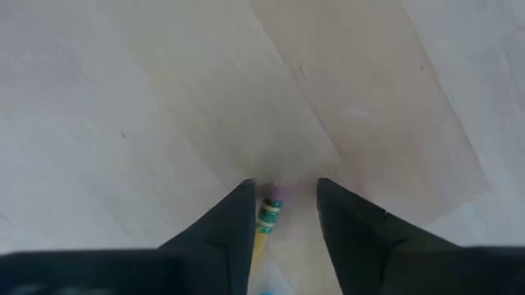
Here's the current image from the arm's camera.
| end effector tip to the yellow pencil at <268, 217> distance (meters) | 0.015 |
